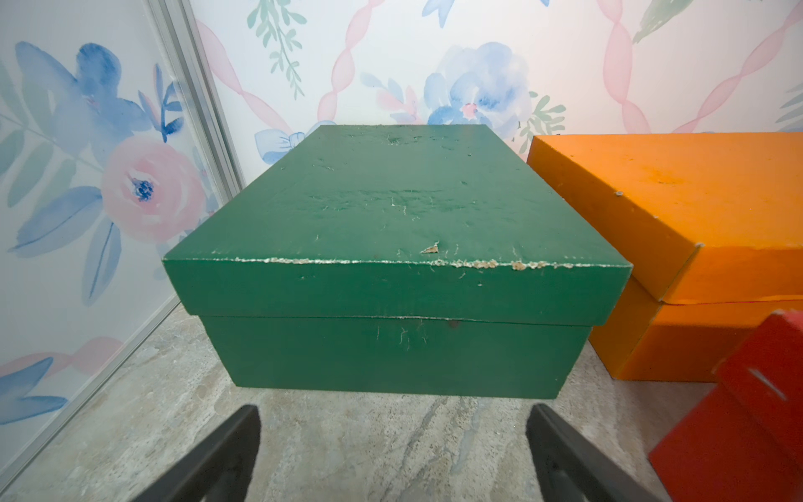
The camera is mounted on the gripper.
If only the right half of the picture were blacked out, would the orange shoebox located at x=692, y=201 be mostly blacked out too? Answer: yes
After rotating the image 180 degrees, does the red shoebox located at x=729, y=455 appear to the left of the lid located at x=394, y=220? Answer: yes
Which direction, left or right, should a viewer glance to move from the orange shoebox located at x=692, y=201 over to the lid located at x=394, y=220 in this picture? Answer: left
